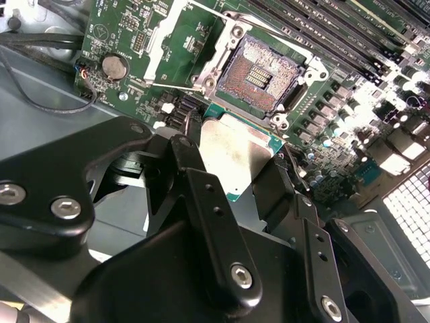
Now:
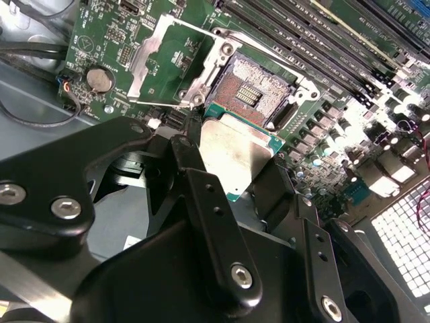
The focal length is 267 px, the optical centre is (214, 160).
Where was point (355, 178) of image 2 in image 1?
[366, 158]
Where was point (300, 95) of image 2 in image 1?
[309, 76]
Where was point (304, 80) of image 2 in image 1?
[313, 60]
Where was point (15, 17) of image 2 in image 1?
[33, 10]
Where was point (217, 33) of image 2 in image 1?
[228, 15]
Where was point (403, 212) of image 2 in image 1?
[415, 188]
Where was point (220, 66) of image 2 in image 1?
[231, 50]
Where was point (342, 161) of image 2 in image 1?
[352, 142]
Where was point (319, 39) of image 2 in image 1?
[327, 18]
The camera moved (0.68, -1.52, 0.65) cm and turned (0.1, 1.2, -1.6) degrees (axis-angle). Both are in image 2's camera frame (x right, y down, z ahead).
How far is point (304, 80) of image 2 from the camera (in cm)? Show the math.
In image 1: (313, 60)
Lens distortion: small
Corrected for the turn = (313, 60) rotated by (-0.1, -1.2, 1.6) degrees = (309, 64)
Disparity in y = 64 − 80 = -16 px
Pixels from centre = 64 − 160 = -96 px
Depth = (focal length × move down − pixels from centre × move ahead) ÷ disparity = (267 × (-1.52) − (-96) × 0.65) ÷ (-16) = (-405.84 − (-62.4)) ÷ (-16) = -343.44 ÷ (-16) = 21.5 cm
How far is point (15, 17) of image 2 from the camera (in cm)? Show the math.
In image 1: (33, 10)
Lens distortion: small
Corrected for the turn = (33, 10) rotated by (-0.1, -1.2, 1.6) degrees = (29, 3)
Disparity in x = 29 − 15 = 14 px
Pixels from centre = 29 − 214 = -185 px
Depth = (focal length × move right − pixels from centre × move ahead) ÷ disparity = (267 × 0.68 − (-185) × 0.65) ÷ 14 = (181.56 − (-120.25)) ÷ 14 = 301.81 ÷ 14 = 21.6 cm
